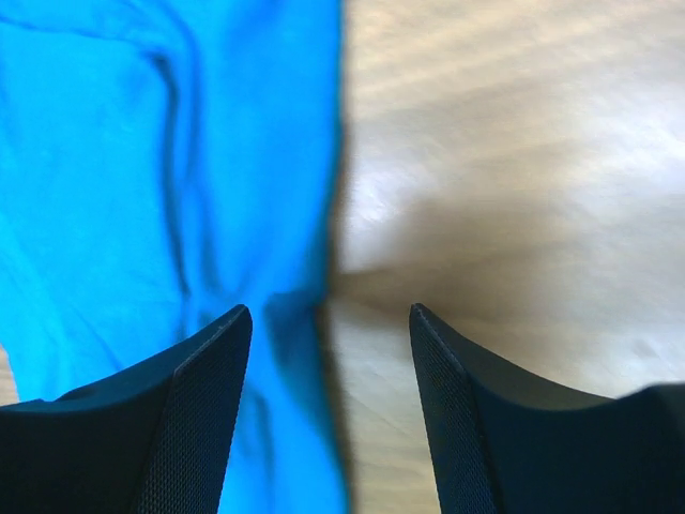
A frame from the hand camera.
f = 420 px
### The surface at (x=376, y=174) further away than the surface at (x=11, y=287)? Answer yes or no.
no

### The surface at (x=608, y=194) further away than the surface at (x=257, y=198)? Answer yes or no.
no

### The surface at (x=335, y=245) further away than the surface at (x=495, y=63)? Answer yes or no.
yes

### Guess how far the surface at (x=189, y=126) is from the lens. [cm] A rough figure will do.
16 centimeters

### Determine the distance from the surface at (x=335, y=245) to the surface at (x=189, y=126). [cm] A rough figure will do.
7 centimeters

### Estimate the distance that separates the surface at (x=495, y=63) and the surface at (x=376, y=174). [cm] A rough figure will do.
5 centimeters

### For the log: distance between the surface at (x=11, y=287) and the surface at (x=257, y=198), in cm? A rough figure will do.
17 centimeters

